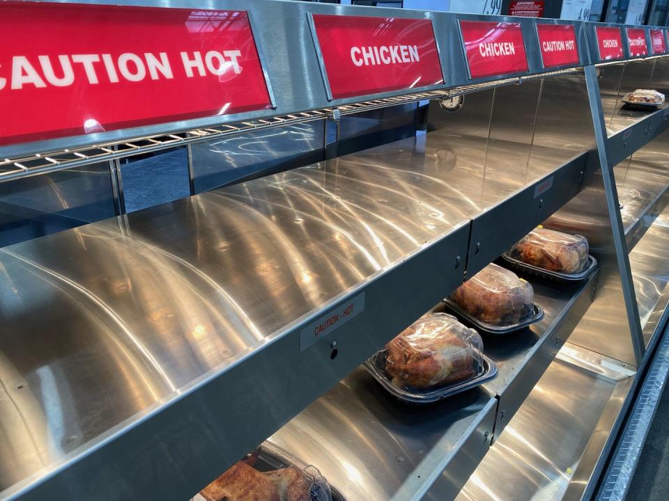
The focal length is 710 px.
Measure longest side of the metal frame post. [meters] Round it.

0.9 m

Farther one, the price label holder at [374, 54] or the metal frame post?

the metal frame post

